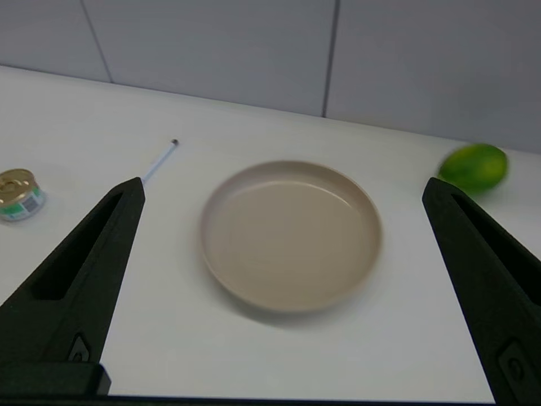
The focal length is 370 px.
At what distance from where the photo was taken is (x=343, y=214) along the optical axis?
1.501 feet

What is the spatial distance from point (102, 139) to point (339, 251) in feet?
1.342

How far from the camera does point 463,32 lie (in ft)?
1.478

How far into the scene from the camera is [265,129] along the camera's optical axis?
579 mm

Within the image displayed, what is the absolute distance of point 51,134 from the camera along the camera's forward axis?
0.579 m

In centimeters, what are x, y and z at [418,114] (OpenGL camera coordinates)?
(21.6, 13.0, -54.5)

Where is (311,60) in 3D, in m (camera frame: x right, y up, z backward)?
(0.059, 0.207, -0.531)

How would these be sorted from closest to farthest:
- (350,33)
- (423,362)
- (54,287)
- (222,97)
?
(54,287), (423,362), (350,33), (222,97)

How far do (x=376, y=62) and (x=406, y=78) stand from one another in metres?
0.048

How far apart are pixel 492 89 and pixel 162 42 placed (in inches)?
19.21

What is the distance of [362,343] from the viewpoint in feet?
1.181

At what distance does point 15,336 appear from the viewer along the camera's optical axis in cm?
6.7

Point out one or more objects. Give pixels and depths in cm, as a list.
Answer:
- pen [159, 160]: 52.9 cm

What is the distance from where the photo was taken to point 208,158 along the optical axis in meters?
0.535

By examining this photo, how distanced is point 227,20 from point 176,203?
0.903ft

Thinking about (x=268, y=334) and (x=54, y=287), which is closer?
(x=54, y=287)

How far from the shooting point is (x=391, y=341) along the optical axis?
1.184 ft
